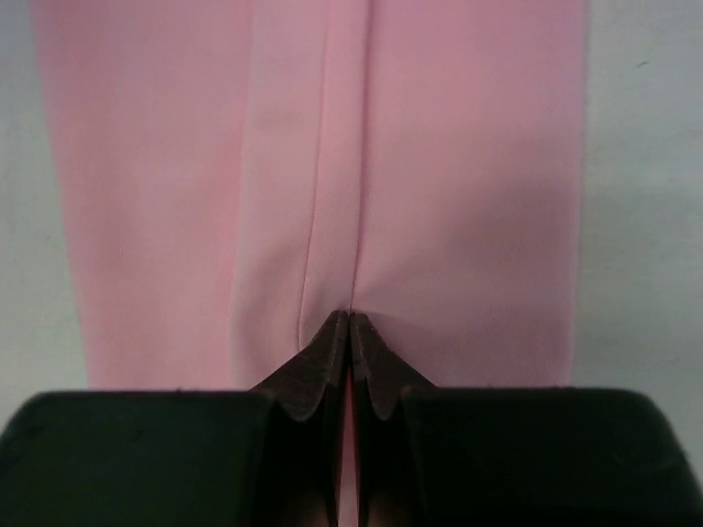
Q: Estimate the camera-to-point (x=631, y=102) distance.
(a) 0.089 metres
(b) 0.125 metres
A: b
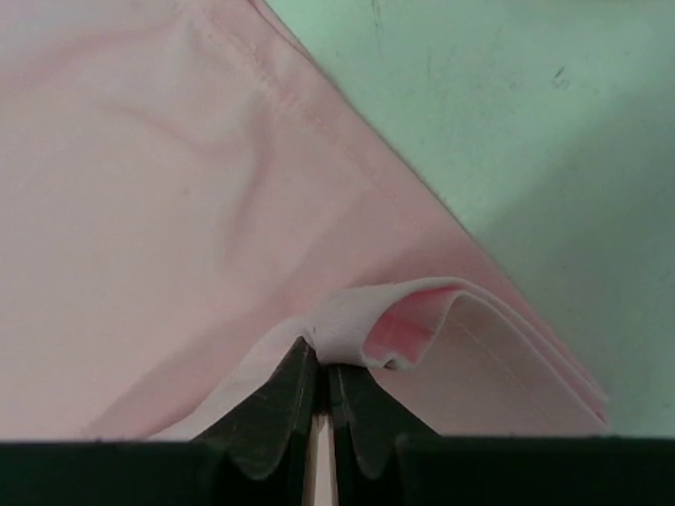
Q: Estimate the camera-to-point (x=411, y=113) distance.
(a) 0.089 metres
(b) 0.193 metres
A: b
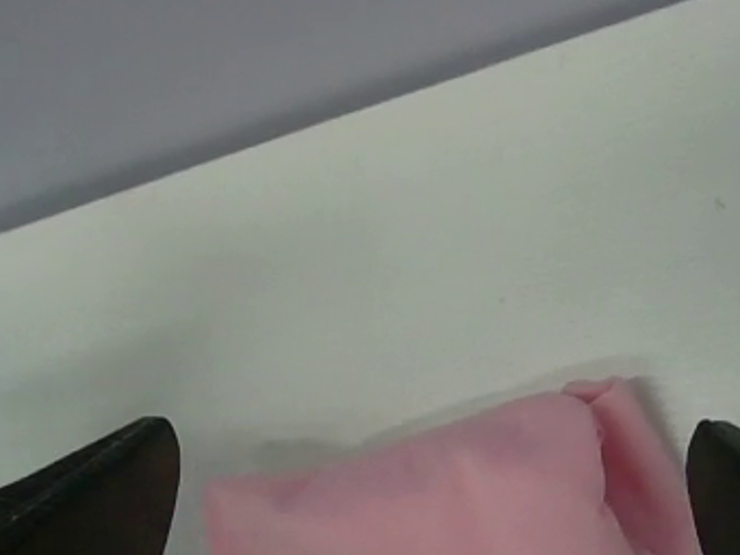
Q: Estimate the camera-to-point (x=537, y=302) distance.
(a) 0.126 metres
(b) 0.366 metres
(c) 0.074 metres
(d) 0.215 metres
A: b
